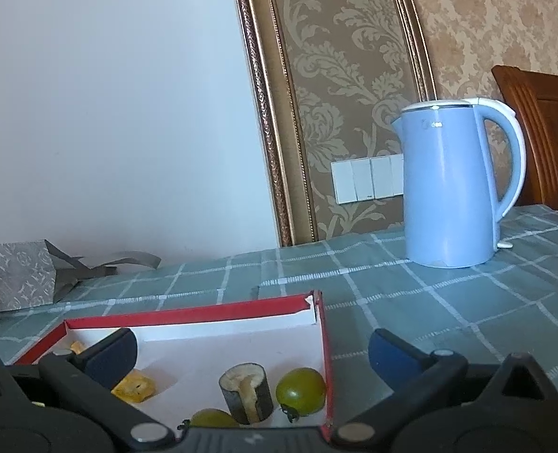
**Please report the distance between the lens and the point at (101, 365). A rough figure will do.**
94 mm

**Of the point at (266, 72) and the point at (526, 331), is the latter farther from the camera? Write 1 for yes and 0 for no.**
0

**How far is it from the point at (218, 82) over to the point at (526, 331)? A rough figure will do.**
755 mm

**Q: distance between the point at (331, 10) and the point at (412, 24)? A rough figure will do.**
193 mm

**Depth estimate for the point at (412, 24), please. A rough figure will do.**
678 mm

